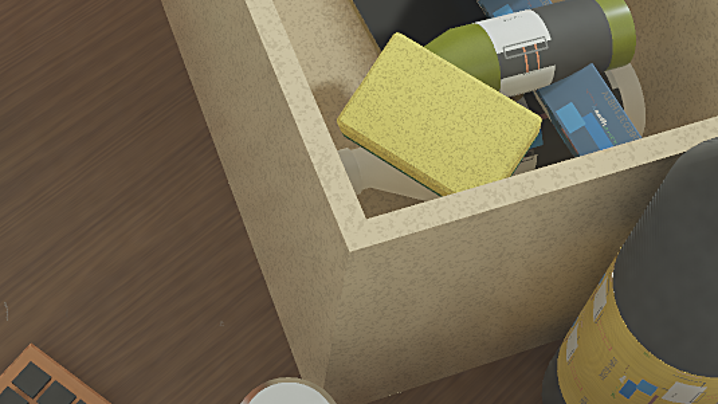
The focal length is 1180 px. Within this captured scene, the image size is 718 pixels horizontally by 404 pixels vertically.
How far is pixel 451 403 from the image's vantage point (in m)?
0.716

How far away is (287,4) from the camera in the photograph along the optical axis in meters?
0.848

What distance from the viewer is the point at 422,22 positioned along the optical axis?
2.330 feet

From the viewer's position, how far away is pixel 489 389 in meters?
0.722

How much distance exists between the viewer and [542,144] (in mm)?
744

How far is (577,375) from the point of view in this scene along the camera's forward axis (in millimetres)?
653

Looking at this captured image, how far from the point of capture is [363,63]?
82.9cm

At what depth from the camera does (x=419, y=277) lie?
1.860 feet
